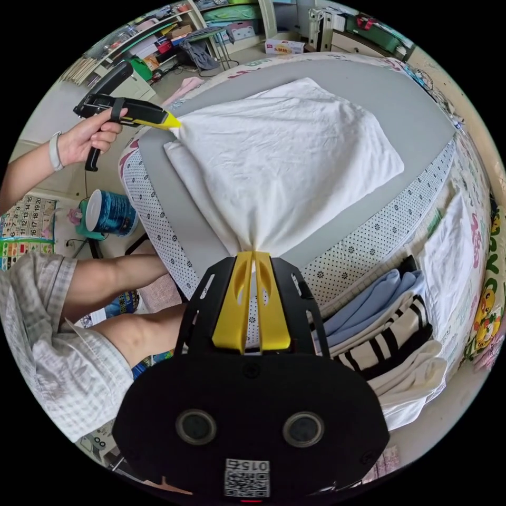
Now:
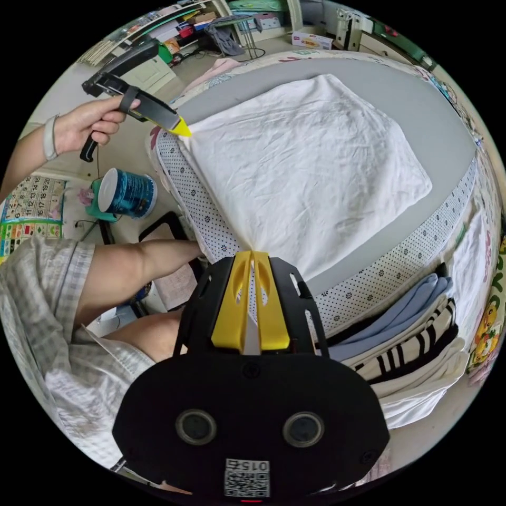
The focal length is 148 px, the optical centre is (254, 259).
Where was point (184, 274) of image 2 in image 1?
[168, 287]
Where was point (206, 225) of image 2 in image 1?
[159, 243]
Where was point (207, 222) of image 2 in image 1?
[159, 241]
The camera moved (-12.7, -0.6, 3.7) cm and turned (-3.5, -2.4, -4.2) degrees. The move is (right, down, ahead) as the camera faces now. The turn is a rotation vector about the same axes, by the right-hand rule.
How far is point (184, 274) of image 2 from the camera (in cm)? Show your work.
Same point in image 1: (168, 287)
Lens distortion: too large to triangulate
Depth by eye ~ 108.6 cm
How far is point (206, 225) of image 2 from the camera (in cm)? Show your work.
Same point in image 1: (159, 243)
Lens distortion: too large to triangulate
Depth by eye ~ 31.8 cm
